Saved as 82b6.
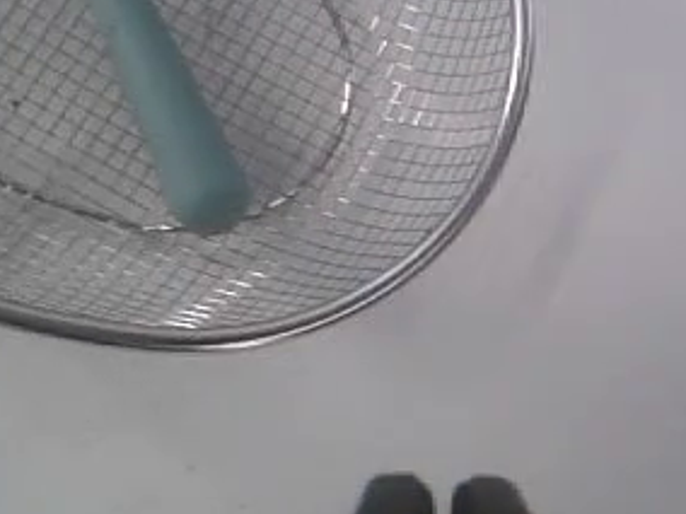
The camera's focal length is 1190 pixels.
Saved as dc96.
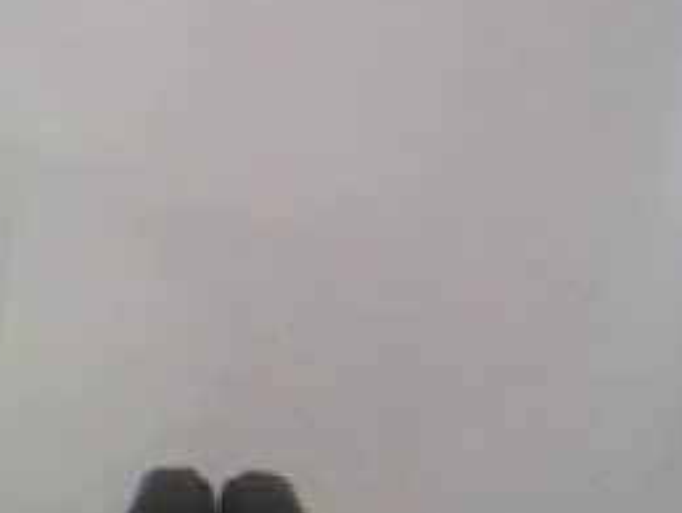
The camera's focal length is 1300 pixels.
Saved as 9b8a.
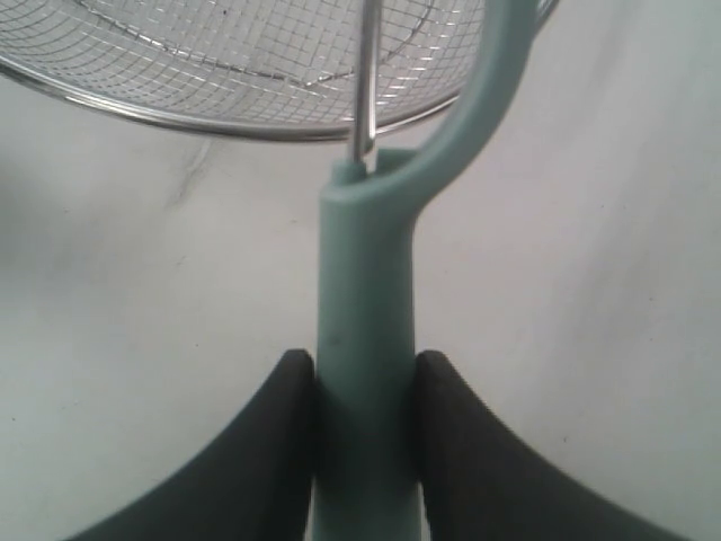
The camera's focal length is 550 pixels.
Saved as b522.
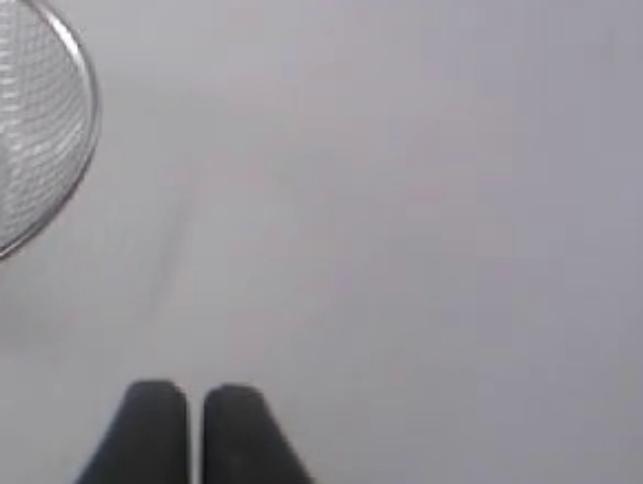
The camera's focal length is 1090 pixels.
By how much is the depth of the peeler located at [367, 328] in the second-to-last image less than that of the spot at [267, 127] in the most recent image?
0.431 meters
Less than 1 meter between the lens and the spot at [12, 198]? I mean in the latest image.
yes
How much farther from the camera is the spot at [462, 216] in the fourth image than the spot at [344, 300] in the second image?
0.101 meters
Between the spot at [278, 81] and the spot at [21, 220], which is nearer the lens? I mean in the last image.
the spot at [21, 220]
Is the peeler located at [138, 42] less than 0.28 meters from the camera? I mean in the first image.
no
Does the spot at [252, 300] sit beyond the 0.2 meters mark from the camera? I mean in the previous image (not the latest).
yes
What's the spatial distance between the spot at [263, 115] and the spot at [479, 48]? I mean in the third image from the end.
0.122 meters
